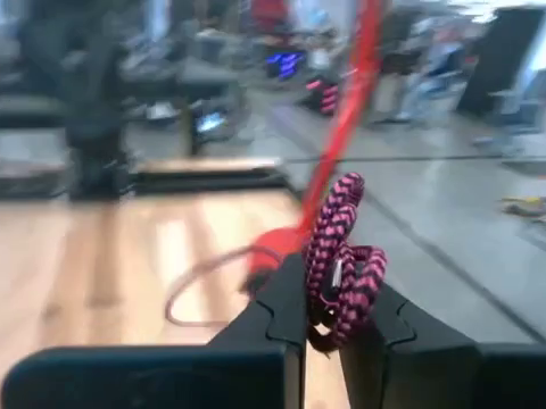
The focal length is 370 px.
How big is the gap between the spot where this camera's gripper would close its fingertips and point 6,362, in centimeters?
38.8

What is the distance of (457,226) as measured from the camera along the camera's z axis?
8.242 ft

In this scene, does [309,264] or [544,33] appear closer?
[309,264]

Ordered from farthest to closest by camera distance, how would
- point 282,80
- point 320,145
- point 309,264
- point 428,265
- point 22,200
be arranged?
1. point 282,80
2. point 320,145
3. point 428,265
4. point 22,200
5. point 309,264

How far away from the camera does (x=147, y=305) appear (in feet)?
1.450

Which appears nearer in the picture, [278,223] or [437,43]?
[278,223]

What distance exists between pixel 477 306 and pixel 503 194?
1762mm

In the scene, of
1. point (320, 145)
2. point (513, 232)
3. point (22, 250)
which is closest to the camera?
point (22, 250)

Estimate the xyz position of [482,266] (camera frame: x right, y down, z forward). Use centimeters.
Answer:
(123.3, 36.4, 211.0)

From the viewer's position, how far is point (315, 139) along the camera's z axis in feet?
12.828

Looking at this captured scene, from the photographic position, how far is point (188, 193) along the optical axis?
2.340 feet

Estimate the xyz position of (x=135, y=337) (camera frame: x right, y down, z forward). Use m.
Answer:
(-0.147, 0.144, 0.398)

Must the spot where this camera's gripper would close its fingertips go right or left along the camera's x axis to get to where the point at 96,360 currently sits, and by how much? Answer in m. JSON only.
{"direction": "left", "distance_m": 0.031}

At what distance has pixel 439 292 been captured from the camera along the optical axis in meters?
1.855

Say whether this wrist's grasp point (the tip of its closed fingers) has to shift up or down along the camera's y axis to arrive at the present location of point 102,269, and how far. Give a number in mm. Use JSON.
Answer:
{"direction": "down", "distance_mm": 68}

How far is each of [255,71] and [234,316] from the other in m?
4.885

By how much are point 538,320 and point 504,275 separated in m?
0.360

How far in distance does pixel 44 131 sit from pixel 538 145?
199.32 inches

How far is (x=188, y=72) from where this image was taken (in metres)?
1.134

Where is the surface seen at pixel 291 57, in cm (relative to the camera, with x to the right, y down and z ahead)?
(25.4, -195.0, 486.4)

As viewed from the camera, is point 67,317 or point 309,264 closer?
point 309,264

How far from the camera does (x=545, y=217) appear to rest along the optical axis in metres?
2.717

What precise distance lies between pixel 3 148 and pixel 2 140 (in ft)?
0.109

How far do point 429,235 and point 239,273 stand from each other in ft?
6.994

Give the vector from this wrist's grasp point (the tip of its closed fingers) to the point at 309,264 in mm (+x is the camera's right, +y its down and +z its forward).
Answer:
(-5, -4, -20)

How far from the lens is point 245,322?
6.6cm

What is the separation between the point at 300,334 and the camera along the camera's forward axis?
0.062m
